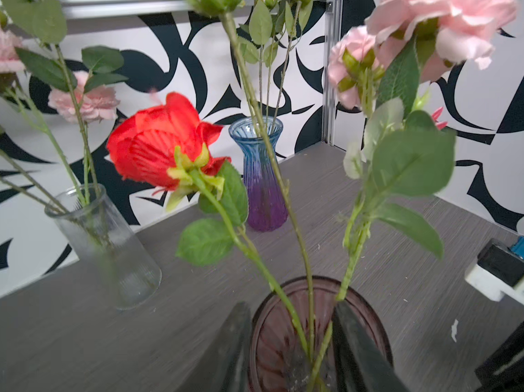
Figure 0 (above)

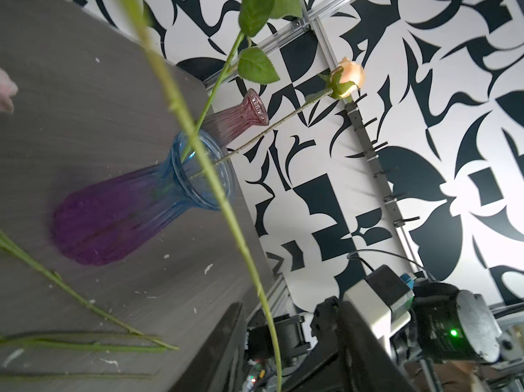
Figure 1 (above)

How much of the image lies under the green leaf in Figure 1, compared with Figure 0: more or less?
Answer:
more
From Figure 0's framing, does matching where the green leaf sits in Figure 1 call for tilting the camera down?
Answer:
yes
